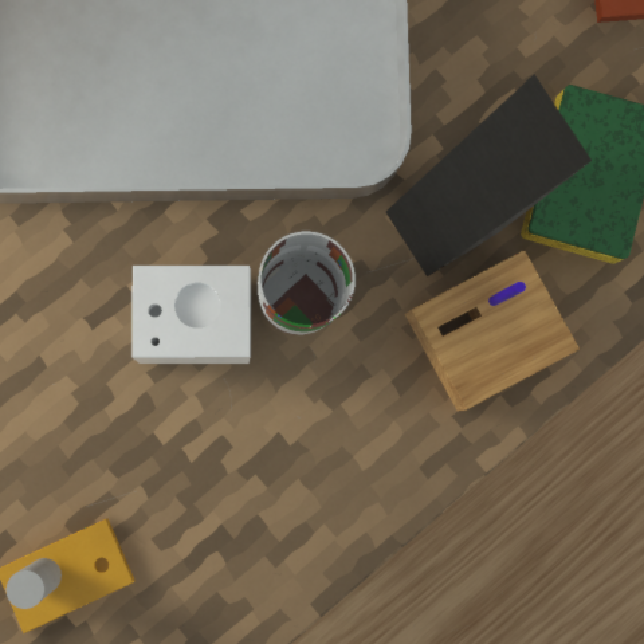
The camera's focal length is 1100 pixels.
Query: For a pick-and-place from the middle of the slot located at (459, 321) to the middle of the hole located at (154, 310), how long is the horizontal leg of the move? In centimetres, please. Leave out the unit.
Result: 19.7
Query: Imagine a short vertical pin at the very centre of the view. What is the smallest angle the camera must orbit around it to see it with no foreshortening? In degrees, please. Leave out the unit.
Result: 82
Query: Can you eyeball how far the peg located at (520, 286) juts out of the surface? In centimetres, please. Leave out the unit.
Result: 6.7
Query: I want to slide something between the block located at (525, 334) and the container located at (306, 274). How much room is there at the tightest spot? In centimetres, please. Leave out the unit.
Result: 4.5
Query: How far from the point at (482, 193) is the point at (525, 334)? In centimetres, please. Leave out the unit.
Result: 11.6
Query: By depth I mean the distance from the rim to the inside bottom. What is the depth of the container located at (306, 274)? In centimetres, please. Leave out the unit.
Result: 8.2
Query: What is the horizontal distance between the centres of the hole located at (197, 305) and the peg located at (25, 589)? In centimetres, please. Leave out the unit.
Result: 19.9
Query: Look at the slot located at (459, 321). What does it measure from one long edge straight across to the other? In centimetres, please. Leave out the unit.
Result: 0.7
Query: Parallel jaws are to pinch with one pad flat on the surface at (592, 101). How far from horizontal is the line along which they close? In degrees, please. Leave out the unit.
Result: 90
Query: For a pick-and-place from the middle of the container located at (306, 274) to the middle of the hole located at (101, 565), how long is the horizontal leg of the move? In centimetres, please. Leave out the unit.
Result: 22.0
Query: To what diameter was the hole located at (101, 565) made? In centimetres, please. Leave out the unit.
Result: 1.0
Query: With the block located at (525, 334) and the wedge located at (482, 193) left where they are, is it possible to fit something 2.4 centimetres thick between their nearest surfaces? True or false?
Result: false
